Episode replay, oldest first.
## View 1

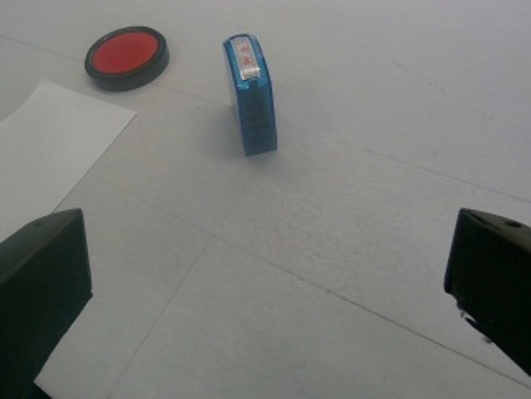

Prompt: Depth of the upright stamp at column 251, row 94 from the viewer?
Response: roughly 7.5in

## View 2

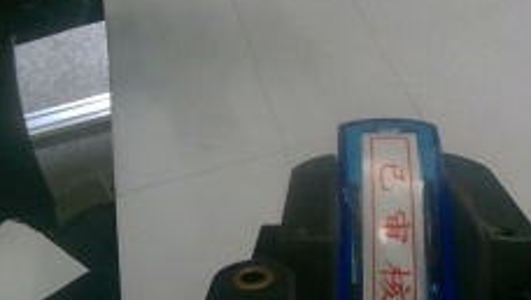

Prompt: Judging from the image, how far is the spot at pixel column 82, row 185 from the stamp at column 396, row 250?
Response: roughly 50.0in

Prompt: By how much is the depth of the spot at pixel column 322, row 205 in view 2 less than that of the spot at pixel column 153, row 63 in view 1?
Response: 7.4in

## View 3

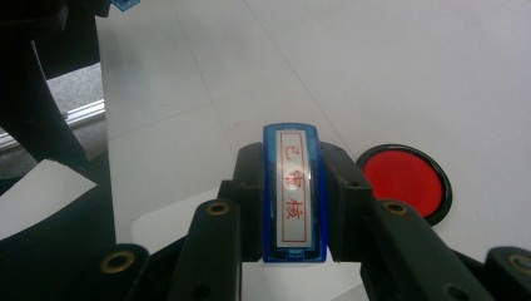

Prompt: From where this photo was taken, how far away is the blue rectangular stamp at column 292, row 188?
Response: roughly 3.4in

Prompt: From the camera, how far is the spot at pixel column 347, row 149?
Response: roughly 9.2in

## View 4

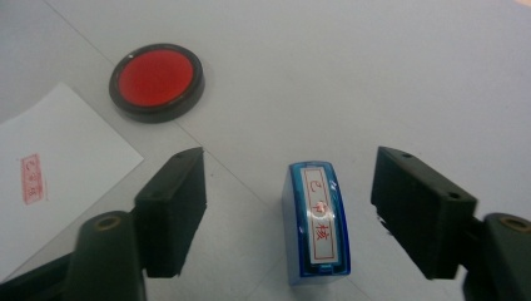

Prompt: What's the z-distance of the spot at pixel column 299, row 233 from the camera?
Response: roughly 4.1in

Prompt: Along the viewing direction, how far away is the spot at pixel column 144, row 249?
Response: roughly 2.7in

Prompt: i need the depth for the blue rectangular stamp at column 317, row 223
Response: roughly 4.1in

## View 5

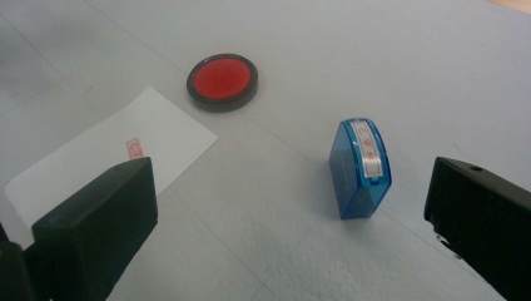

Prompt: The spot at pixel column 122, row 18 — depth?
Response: roughly 13.9in

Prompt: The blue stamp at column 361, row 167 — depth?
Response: roughly 6.0in

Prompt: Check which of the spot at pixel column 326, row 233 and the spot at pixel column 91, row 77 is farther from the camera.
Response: the spot at pixel column 91, row 77

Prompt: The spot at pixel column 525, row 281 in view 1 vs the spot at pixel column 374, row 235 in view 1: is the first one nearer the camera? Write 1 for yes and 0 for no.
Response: 1

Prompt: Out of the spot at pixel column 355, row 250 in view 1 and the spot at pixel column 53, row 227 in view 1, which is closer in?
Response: the spot at pixel column 53, row 227 in view 1

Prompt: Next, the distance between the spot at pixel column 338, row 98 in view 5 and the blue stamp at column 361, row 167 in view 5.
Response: roughly 4.6in

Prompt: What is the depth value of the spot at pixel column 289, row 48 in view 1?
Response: roughly 11.3in

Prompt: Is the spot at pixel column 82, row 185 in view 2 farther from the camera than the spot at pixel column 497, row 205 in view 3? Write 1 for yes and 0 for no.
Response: 1

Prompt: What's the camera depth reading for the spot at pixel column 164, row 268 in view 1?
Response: roughly 7.6in

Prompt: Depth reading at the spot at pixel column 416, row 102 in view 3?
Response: roughly 10.0in

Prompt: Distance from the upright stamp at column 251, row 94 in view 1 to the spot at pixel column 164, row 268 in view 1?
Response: roughly 4.1in

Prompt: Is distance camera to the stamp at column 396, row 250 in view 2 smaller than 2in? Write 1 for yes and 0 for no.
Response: 0

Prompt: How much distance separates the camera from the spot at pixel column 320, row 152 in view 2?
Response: roughly 12.6in

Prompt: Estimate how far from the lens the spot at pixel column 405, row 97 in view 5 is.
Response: roughly 9.7in

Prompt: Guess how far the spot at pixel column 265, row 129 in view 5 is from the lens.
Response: roughly 9.4in

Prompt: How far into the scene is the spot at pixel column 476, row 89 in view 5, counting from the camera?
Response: roughly 9.6in

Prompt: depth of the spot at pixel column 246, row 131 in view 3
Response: roughly 9.9in

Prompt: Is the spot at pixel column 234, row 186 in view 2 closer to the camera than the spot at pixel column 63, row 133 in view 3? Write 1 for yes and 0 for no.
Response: 1

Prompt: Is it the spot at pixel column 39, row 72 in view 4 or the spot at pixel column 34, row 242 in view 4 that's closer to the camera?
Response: the spot at pixel column 34, row 242 in view 4

